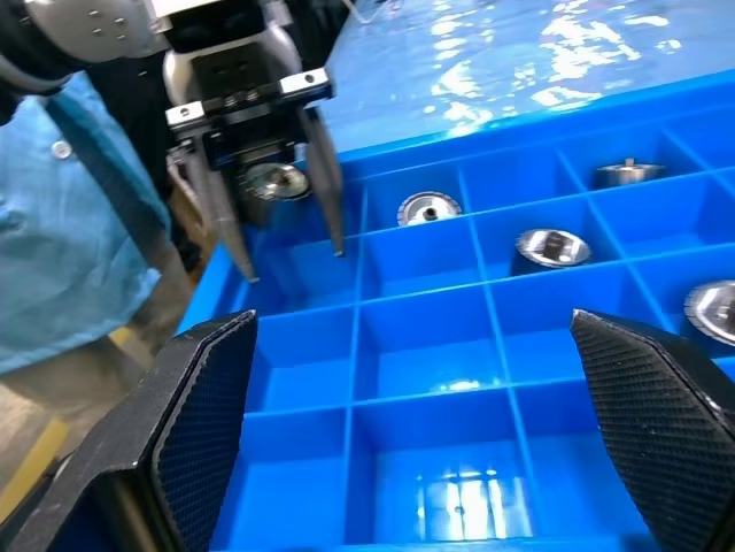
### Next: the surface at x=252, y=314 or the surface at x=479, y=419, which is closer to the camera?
The surface at x=252, y=314

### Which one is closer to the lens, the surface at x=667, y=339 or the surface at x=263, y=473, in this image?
The surface at x=667, y=339

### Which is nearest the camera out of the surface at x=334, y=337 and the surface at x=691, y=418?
The surface at x=691, y=418

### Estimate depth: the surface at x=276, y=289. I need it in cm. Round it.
24 centimetres

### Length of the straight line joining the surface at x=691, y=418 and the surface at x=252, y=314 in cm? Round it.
8 centimetres

